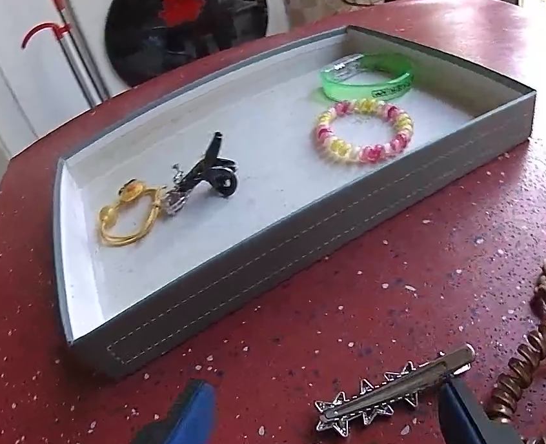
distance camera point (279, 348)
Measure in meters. That's 0.164 m.
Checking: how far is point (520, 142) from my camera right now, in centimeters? I'd say 22.1 cm.
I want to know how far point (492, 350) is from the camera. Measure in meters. Depth: 0.136 m.
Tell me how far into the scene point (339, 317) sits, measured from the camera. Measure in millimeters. Point (339, 317) sits about 167 mm away.
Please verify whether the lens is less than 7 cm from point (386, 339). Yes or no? No.
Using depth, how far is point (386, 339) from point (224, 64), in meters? That's roughly 0.407 m.
